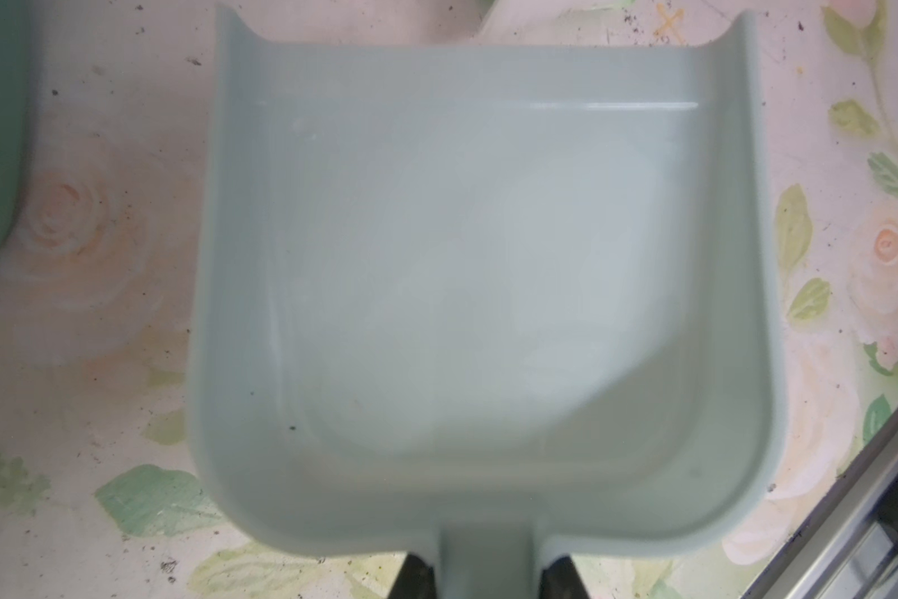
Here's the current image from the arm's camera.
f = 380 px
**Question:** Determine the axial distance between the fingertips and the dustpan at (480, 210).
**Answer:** About 3.2 centimeters

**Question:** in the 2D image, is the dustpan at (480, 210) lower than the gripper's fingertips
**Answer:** No

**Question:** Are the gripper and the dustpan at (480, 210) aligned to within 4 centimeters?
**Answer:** No

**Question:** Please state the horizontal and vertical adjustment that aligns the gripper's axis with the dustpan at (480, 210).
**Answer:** 0.1 centimeters to the left / 6.7 centimeters up

